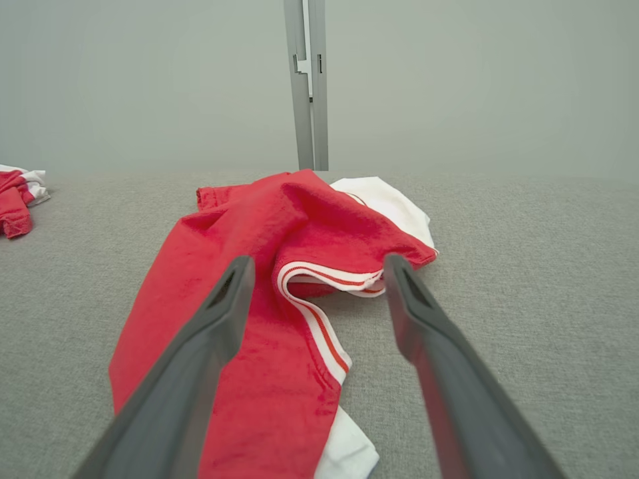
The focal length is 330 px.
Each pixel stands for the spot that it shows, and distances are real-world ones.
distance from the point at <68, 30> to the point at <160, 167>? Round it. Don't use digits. Thirty-eight centimetres.
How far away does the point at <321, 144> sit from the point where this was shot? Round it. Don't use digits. Seventy-nine centimetres.
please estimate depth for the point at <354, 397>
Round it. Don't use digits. Twenty centimetres.
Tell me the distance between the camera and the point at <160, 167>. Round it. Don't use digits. Ninety centimetres.
